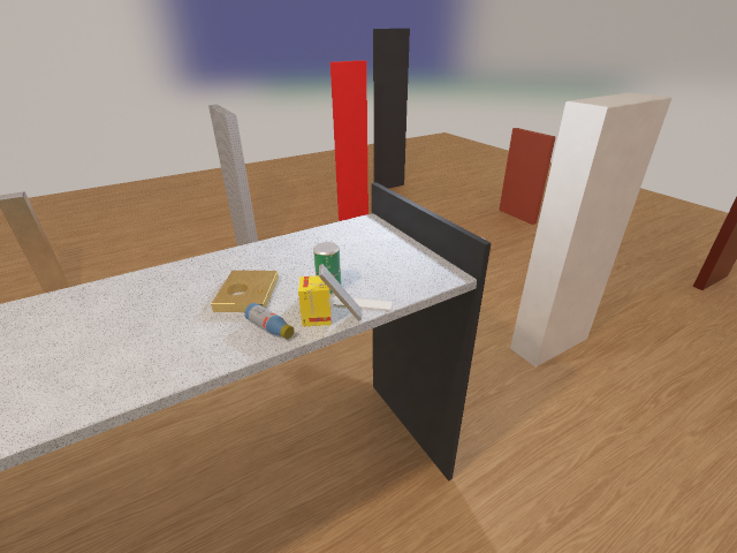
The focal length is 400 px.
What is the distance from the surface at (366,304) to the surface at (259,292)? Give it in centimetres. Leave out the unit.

27.5

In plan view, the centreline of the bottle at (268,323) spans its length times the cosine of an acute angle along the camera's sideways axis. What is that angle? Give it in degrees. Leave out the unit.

38

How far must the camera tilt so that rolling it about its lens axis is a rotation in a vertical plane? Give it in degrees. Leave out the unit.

32

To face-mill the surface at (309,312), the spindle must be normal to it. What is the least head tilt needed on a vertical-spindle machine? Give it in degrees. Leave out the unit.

90

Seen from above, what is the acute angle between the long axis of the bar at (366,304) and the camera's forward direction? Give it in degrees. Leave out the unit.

80

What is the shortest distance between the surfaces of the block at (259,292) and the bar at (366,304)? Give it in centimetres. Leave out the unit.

16.6

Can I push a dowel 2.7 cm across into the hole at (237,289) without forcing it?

yes

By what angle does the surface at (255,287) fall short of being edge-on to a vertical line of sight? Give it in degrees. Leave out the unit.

89

